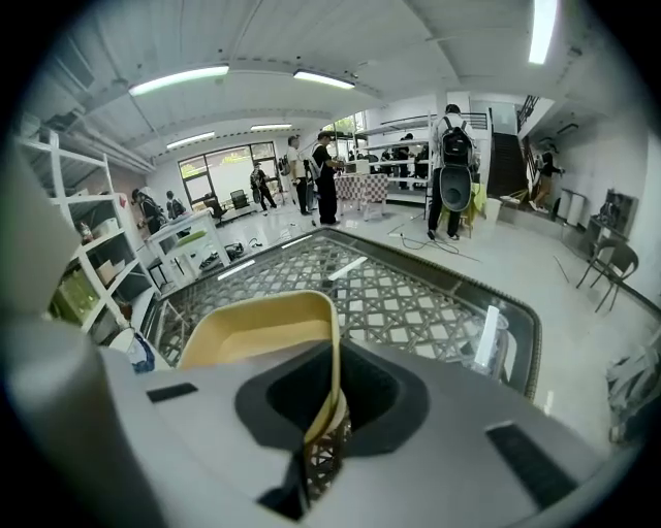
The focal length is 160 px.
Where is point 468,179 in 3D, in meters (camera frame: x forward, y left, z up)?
(1.166, -1.333, 0.831)

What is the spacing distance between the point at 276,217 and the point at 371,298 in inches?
168.50

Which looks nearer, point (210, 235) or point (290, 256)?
point (290, 256)

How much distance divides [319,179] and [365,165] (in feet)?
3.17

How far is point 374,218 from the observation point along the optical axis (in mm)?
2750

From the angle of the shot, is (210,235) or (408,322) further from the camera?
(210,235)

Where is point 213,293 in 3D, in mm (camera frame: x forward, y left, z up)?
(322, 299, -76)

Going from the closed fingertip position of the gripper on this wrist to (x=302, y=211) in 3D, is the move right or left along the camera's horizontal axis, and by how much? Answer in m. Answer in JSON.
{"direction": "left", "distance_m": 0.808}

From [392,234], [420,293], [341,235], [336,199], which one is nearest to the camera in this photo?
[420,293]

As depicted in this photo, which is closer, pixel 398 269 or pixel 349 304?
pixel 349 304

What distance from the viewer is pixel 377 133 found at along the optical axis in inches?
132.03

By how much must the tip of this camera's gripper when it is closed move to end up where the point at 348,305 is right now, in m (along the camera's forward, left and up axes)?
(0.156, -0.030, -0.022)

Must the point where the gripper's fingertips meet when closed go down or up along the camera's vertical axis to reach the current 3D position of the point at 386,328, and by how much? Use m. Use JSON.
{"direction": "down", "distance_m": 0.043}

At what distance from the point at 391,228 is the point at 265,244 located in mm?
1979

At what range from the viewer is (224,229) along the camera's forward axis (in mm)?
3914

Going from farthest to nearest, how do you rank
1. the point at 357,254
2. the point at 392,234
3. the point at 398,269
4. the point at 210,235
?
the point at 392,234
the point at 210,235
the point at 357,254
the point at 398,269

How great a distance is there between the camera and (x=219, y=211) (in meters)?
4.13

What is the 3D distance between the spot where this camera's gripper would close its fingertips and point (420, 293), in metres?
0.21

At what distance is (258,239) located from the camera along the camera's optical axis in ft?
8.66

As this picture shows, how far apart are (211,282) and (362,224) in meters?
2.43

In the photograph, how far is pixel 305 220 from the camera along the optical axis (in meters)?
3.25

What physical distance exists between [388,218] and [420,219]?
1.859 feet

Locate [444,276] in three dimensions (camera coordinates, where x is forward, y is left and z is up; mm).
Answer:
(264, -211, -27)

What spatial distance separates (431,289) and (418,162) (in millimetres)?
3583

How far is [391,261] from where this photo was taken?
13.23 inches

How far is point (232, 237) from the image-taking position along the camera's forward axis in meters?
3.06

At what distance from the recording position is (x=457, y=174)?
1.22 metres
